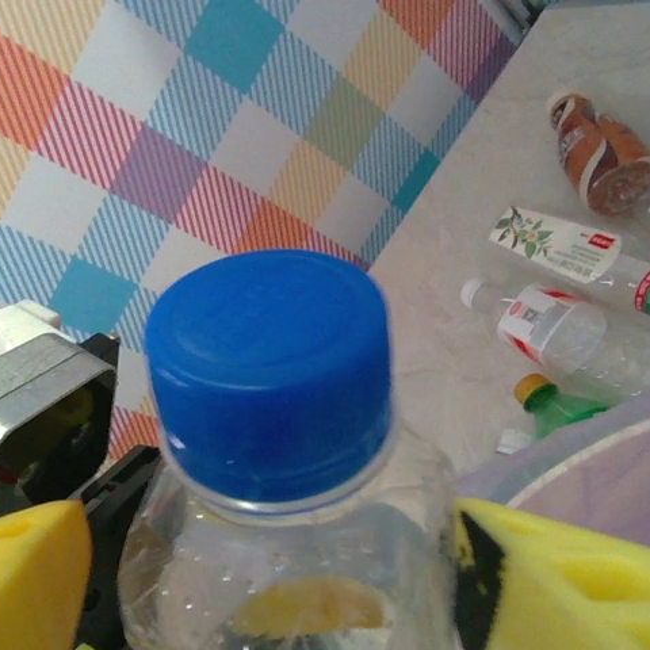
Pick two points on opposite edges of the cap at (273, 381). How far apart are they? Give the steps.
Physical size ~ 3.7 cm
Edge pixels: (255, 252), (290, 500)
Size in pixels = sqrt((290 - 255)**2 + (500 - 252)**2) = 250 px
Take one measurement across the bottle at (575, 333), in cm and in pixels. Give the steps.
Physical size ~ 6.2 cm
Edge pixels: (559, 376), (587, 302)
Size in pixels = sqrt((587 - 559)**2 + (376 - 302)**2) = 79 px
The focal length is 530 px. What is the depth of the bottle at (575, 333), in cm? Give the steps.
Distance from the camera = focal length * physical size / size in pixels = 530 * 6.2 / 79 = 41.6 cm
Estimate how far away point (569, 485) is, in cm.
15.7
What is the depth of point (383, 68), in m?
0.662
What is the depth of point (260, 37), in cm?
59.5
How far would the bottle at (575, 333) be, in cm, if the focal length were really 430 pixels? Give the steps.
Distance from the camera = focal length * physical size / size in pixels = 430 * 6.2 / 79 = 33.7 cm
